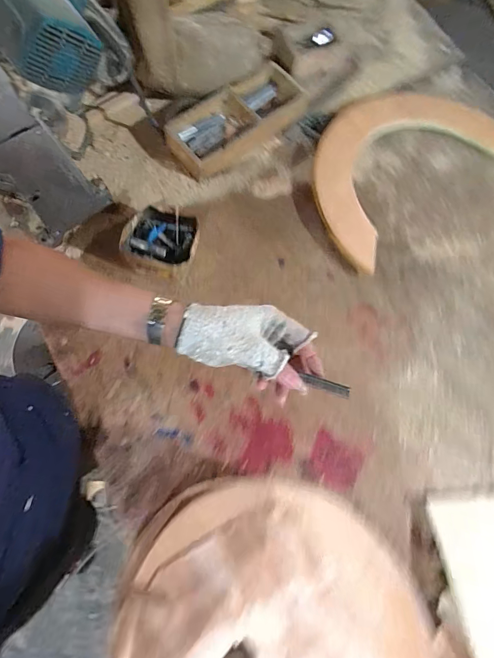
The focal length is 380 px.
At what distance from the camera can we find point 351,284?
69.9cm

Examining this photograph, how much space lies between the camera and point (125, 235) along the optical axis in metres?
0.611

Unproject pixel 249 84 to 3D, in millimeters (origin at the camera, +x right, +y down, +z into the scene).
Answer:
(6, -508, 706)

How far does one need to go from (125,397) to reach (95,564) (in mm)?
844

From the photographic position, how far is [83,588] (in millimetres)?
1214

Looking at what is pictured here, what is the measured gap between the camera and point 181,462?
0.630 m

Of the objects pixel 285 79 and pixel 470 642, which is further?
pixel 285 79

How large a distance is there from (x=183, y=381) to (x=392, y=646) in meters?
0.384

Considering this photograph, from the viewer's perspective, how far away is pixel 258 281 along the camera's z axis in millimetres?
687

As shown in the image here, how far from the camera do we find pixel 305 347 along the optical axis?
42.1cm

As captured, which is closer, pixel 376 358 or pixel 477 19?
pixel 376 358

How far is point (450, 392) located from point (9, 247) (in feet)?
2.273

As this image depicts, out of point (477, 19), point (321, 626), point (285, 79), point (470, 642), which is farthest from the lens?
point (477, 19)

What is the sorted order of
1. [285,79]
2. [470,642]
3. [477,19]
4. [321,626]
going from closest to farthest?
[321,626] < [470,642] < [285,79] < [477,19]

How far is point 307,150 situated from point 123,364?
0.551 metres

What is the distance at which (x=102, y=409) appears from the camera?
0.630 metres

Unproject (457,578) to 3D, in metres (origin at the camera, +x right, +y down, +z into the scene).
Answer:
(0.280, 0.325, 0.626)

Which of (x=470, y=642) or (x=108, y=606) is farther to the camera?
(x=108, y=606)

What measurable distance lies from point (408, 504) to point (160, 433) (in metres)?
0.384

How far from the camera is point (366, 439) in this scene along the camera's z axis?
26.12 inches

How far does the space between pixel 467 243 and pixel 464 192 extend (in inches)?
4.33

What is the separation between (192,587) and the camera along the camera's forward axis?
1.512ft

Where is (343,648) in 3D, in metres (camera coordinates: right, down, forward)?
(0.091, 0.310, 0.466)
